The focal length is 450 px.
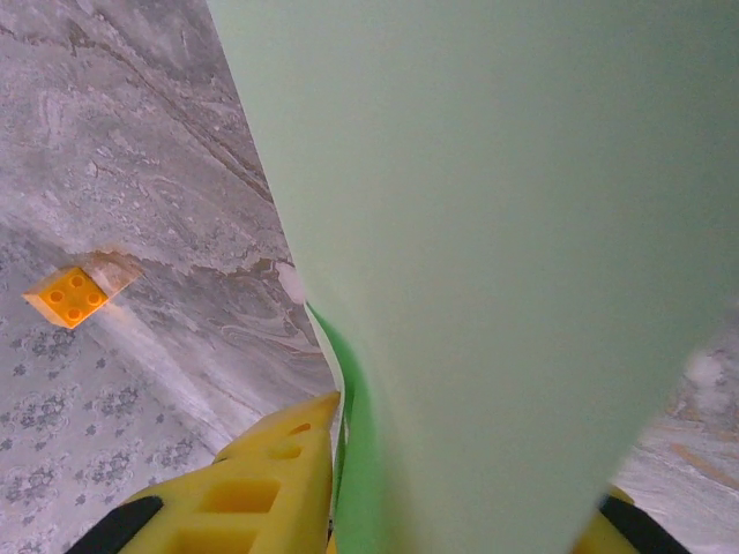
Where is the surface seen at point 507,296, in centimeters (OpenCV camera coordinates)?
(2.4, 0.3, 7.9)

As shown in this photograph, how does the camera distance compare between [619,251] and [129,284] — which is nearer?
[619,251]

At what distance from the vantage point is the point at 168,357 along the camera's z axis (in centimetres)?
35.4

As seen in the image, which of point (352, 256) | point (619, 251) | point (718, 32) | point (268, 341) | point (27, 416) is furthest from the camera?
point (27, 416)

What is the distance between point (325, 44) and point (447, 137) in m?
0.026

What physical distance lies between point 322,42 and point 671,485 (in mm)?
121

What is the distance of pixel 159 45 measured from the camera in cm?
10.3

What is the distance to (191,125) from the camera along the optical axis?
0.386 feet

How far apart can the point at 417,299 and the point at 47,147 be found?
0.188 metres

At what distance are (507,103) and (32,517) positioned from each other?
707 mm

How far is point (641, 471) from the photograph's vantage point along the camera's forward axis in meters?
0.107

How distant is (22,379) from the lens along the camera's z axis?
0.533m

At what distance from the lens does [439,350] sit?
0.288 ft

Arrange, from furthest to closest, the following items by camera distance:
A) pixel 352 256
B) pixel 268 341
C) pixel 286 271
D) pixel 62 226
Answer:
pixel 62 226 > pixel 268 341 > pixel 286 271 > pixel 352 256

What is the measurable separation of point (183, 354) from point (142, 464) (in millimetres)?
401

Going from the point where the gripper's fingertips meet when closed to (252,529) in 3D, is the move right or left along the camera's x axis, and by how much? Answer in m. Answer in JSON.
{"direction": "left", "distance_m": 0.016}

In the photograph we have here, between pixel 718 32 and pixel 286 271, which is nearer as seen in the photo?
pixel 718 32

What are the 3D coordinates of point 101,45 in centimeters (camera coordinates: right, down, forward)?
(-7.1, -6.1, 11.7)

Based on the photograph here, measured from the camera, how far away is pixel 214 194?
0.444 feet

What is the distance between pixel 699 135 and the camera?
5.2cm

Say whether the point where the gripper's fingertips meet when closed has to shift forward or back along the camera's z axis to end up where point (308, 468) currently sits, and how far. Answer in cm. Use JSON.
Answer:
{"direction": "back", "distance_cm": 2.1}

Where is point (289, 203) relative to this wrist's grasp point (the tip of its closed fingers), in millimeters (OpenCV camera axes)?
(-22, -54, 21)

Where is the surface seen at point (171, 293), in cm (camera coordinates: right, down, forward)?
(-10.3, 0.8, 23.2)

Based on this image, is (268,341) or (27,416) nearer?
(268,341)

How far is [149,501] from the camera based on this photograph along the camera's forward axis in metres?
0.063

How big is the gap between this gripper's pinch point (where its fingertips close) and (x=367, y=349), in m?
0.021

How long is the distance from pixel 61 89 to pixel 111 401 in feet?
1.824
